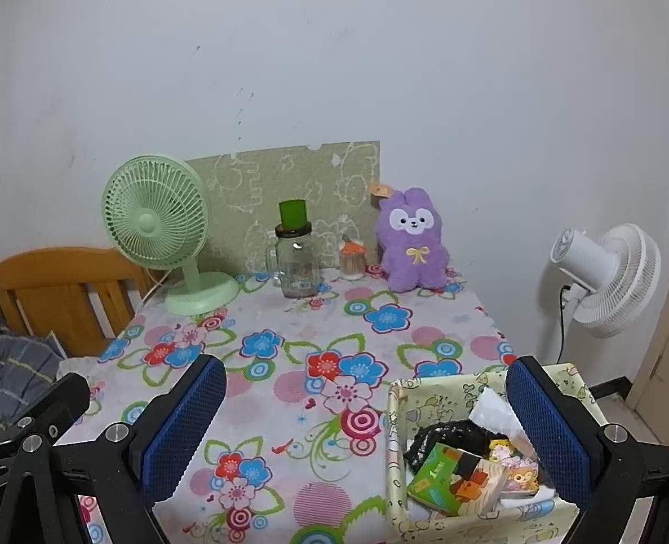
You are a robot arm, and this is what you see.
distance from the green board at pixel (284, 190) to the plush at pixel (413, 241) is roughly 30 centimetres
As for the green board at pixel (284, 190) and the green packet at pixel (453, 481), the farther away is the green board.
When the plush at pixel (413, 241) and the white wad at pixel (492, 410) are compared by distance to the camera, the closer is the white wad.
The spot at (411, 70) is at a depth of 63 centimetres.
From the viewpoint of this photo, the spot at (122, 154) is 70 centimetres away.
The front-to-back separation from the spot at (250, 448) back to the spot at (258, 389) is 10 centimetres.
